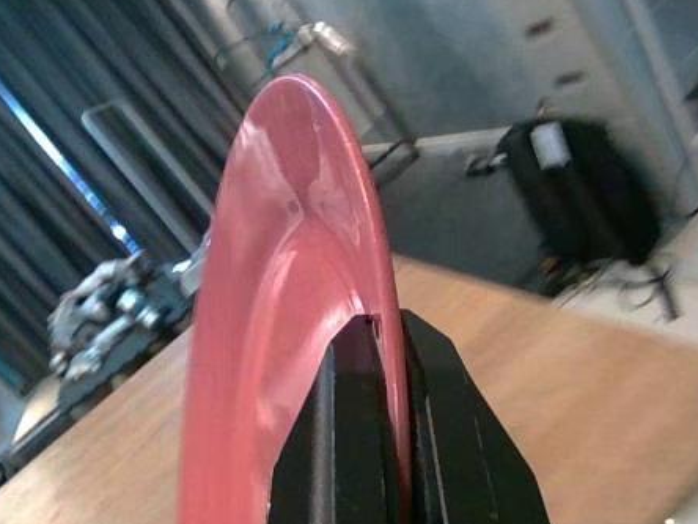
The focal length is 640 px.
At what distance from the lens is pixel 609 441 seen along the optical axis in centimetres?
24.8

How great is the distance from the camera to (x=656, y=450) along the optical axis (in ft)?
0.760

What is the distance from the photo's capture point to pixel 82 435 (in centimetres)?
73.1

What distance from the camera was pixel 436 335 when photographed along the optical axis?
9.2cm

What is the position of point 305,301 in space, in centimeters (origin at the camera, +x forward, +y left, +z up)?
(17.6, 1.2, -1.1)

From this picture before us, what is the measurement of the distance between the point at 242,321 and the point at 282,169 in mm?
61

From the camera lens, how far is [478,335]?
0.364 metres

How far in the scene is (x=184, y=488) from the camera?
0.691 ft

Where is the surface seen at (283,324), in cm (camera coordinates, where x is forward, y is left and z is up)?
(18.8, 2.0, -1.9)

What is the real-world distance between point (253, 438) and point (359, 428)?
0.417 feet

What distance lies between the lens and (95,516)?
0.515 metres

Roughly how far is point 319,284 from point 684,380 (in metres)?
0.163

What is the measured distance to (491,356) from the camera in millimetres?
340

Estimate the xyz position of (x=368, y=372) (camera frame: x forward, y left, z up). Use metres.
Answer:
(0.084, -0.002, -0.015)

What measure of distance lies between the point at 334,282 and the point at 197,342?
8.6 centimetres

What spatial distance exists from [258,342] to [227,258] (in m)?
0.033

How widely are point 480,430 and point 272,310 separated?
126 mm

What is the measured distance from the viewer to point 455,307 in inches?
16.00
